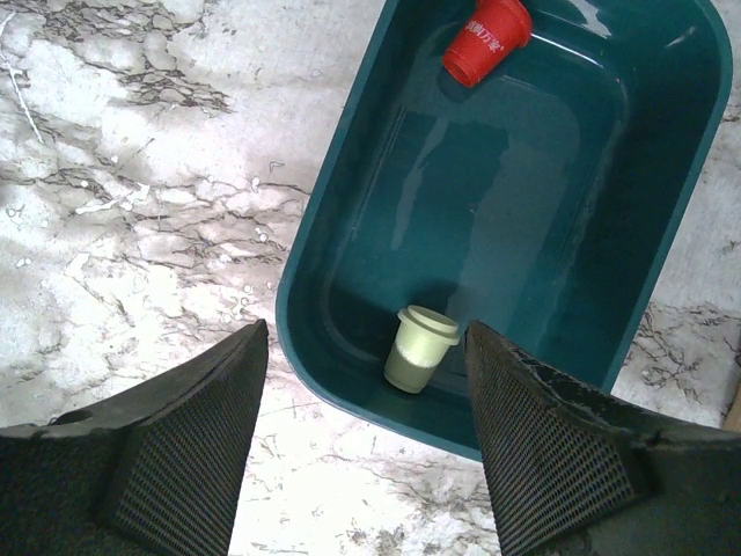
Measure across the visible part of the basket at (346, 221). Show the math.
True span ≈ 16.4 cm
Opposite edges: (335, 133), (665, 259)
Span in the image = √((665 − 335)² + (259 − 133)²) = 353 px
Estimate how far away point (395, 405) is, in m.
0.232
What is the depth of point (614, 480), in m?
0.058
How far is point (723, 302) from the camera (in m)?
0.279
